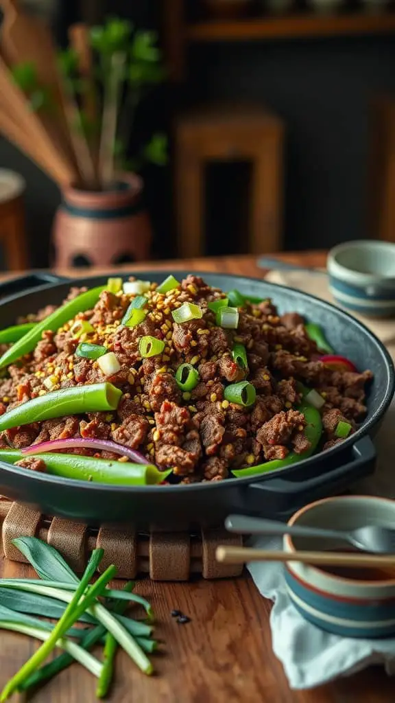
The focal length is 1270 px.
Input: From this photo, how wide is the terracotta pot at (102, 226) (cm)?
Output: Measured across, the terracotta pot at (102, 226) comes to 13.9 cm.
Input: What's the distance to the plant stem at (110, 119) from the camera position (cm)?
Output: From the viewpoint of this photo, the plant stem at (110, 119) is 201.0 cm away.
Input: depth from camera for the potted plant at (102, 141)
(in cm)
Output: Along the camera's viewing axis, the potted plant at (102, 141) is 195.0 cm out.
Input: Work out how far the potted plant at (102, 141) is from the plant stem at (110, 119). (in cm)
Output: A straight line from the potted plant at (102, 141) to the plant stem at (110, 119) would be 7.5 cm long.
